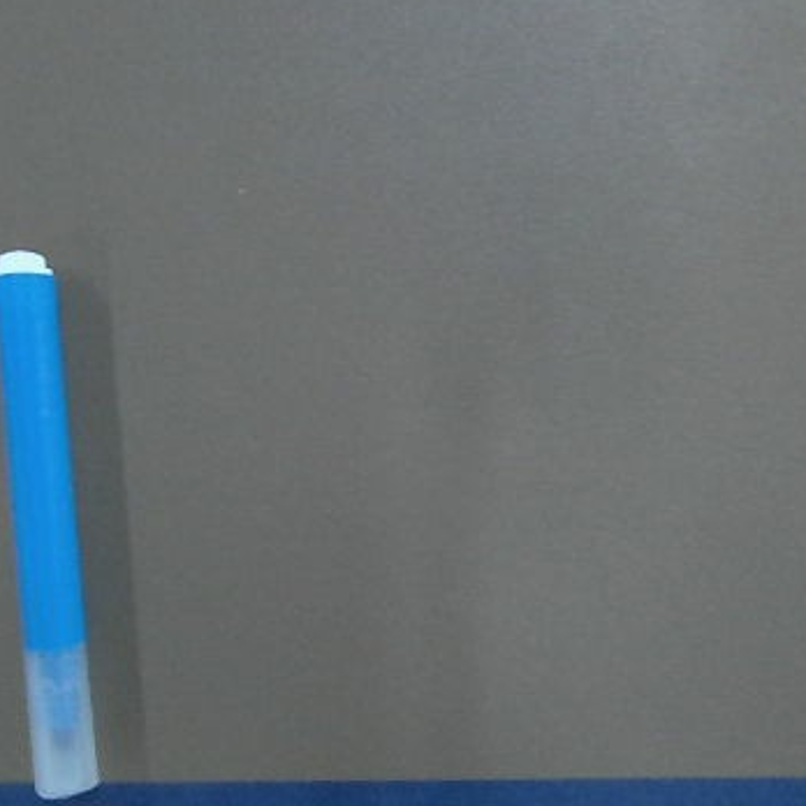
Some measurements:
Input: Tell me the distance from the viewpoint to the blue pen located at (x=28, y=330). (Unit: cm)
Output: 27
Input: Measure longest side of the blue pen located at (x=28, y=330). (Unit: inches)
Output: 5
